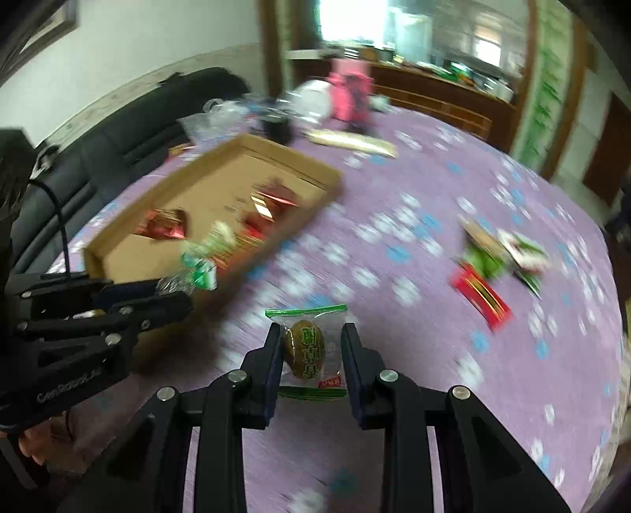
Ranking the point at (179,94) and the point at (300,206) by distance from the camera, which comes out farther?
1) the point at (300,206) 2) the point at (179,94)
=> 2
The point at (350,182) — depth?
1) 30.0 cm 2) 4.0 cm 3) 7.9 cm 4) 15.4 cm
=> 1
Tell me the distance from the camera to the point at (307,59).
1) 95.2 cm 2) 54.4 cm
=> 1
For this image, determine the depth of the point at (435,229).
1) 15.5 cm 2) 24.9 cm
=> 2
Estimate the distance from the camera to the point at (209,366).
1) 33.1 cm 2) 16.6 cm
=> 2
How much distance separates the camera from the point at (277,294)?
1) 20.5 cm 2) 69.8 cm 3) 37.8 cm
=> 1
